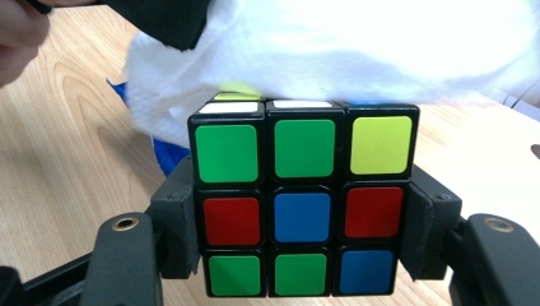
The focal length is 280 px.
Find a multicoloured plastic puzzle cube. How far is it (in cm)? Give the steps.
Pixel: (302, 162)
Endpoints: (195, 196), (405, 196)
Apparent size = 405 - 195 = 210 px
Actual size ≈ 5.8 cm
Distance from the camera = focal length × actual size / apparent size = 280 × 5.8 / 210 = 7.7 cm
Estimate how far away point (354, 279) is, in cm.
8.2
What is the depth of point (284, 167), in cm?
7.3
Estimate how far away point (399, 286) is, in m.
0.18
